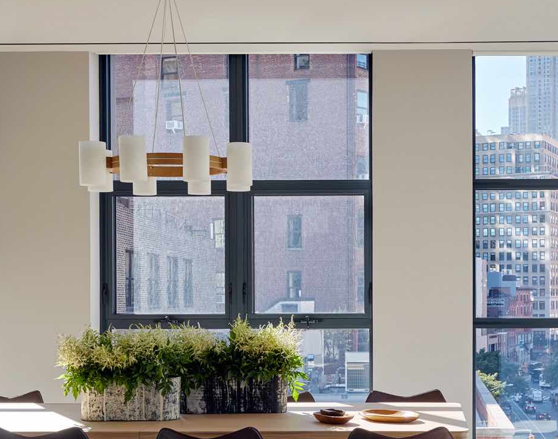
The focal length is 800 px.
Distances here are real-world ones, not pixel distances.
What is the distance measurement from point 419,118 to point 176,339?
2608mm

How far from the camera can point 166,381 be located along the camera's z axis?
4017 millimetres

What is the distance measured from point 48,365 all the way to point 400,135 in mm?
3012

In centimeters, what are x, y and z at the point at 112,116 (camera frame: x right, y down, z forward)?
(-124, -76, 609)

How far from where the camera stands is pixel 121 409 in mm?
3991

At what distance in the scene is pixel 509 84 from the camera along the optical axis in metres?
6.00

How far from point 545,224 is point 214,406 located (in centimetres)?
304

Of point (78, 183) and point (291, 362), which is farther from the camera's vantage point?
point (78, 183)

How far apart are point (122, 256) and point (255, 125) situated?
1394 millimetres

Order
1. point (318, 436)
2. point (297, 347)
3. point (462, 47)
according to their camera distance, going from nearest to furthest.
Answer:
1. point (318, 436)
2. point (297, 347)
3. point (462, 47)

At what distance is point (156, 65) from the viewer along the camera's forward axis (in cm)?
608

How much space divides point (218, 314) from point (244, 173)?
2.16 m

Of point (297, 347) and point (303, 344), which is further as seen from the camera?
point (303, 344)

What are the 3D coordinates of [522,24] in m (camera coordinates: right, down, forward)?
(1.54, -1.23, 5.13)

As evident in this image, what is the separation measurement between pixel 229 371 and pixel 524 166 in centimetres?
298

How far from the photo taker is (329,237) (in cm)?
595

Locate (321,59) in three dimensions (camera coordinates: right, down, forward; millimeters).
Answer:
(318, -1180, 6022)

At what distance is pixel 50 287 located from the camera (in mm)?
5779

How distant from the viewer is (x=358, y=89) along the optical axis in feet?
19.7

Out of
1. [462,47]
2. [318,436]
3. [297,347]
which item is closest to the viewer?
[318,436]

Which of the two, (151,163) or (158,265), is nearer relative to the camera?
(151,163)

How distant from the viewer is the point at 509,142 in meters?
5.95

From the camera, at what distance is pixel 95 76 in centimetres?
599
